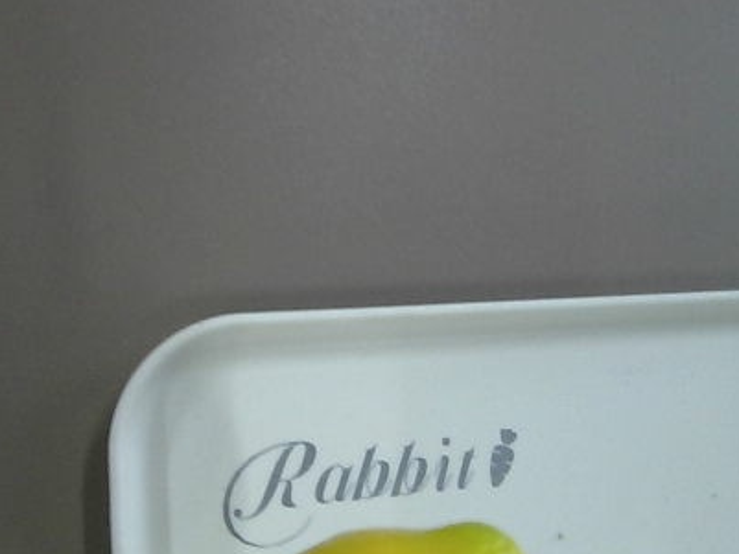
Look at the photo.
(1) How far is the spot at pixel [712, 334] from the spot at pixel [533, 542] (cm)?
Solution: around 9.1 centimetres
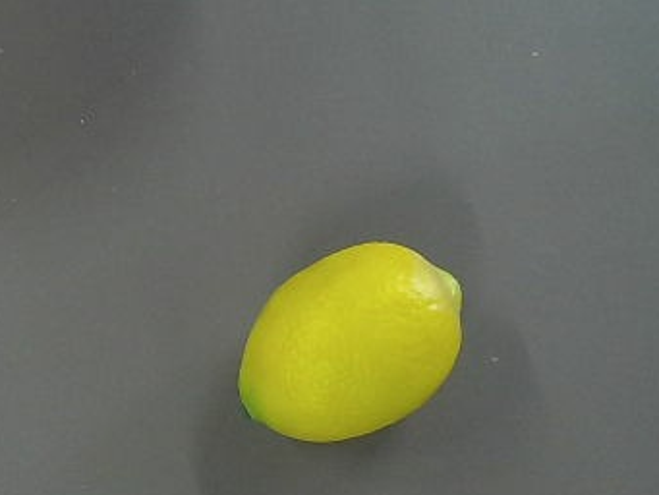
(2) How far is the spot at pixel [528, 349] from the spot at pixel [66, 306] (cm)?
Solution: around 19.3 centimetres
